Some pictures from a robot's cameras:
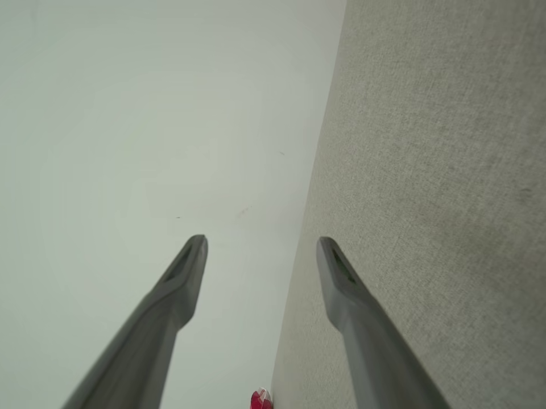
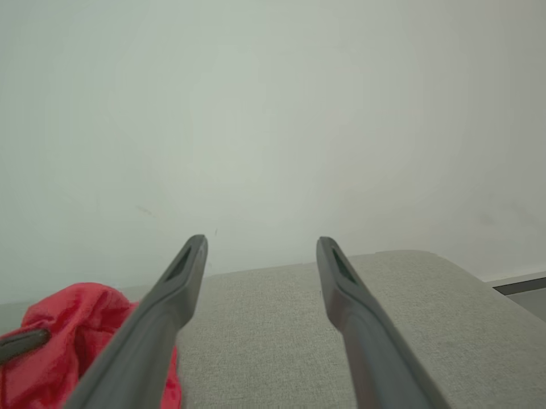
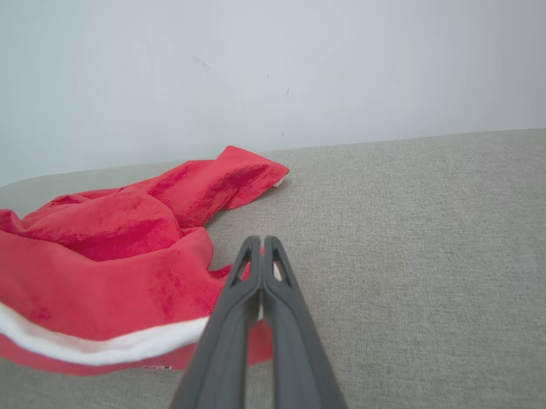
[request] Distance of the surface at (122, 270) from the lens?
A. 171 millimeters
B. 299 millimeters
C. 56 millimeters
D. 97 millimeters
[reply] A.
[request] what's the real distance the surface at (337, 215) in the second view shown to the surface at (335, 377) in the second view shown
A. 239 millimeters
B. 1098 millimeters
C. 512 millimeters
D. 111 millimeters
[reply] C.
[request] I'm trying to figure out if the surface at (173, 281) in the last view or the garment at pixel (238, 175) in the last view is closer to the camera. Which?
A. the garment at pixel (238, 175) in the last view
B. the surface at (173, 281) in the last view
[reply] B.
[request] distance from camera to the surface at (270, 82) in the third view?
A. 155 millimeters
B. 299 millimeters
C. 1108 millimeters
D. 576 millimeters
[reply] D.
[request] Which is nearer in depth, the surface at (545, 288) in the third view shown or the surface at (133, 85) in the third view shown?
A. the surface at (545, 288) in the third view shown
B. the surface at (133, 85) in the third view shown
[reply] A.
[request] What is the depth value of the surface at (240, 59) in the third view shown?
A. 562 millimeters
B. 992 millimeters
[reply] A.
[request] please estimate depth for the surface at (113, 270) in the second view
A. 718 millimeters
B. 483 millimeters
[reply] A.
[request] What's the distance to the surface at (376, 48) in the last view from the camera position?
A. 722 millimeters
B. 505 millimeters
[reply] B.
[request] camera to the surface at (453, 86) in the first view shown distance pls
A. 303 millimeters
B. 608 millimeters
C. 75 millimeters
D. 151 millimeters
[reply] D.
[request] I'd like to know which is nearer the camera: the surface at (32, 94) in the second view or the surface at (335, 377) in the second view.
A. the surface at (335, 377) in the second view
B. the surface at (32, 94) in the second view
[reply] A.
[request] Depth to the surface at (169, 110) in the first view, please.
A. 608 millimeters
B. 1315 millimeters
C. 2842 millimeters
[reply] A.
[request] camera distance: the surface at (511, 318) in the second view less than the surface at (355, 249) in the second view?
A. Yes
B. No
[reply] A.
